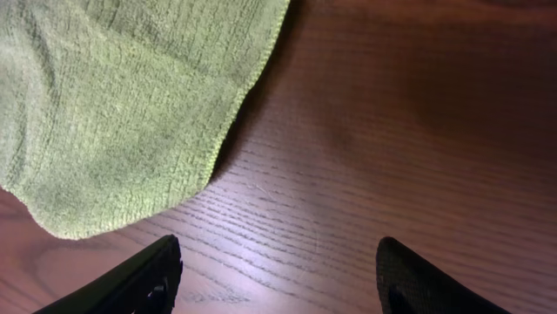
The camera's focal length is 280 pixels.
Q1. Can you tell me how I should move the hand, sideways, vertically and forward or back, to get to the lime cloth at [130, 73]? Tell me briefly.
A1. Looks like 9.4 cm left, 4.4 cm up and 11.4 cm forward.

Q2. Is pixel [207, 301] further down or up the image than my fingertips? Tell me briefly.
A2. Pixel [207, 301] is further down in the image.

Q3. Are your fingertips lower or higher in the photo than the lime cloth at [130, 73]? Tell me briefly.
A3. In the photo, the fingertips appear lower than the lime cloth at [130, 73].

